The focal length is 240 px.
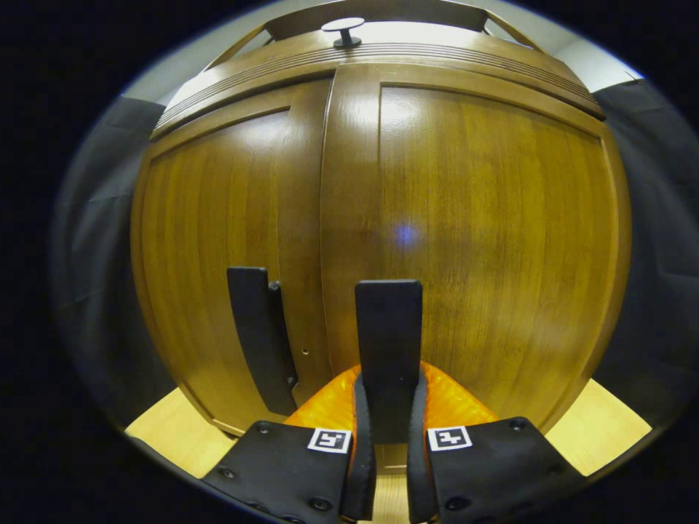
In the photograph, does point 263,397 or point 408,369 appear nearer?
point 408,369

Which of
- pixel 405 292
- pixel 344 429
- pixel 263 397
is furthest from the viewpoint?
pixel 263 397

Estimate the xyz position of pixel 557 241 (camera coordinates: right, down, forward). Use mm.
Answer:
(153, -19, 121)

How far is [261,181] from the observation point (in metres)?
0.16

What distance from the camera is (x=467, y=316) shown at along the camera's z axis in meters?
0.14

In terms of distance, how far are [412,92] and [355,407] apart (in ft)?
0.74

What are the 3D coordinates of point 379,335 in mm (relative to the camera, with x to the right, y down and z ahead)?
(14, 40, 107)

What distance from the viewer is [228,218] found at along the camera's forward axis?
0.17 m

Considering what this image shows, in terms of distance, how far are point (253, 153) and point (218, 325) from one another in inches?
6.99

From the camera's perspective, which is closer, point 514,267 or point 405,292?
point 405,292

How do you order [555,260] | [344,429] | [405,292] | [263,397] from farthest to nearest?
[263,397] > [555,260] > [405,292] > [344,429]

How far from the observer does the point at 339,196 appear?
0.483ft

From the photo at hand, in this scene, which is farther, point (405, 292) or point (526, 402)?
point (526, 402)

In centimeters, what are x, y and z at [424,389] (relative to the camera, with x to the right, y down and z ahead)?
(3.5, 7.3, 9.6)

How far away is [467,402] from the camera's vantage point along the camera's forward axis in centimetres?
7.8

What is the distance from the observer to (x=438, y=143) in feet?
0.42

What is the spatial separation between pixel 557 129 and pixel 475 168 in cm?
10.1

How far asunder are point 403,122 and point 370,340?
157 millimetres

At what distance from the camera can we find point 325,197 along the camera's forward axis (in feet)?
0.49

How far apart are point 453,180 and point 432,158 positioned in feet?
0.07

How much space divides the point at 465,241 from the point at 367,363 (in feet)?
0.34

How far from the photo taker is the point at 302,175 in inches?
5.91

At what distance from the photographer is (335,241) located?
152mm
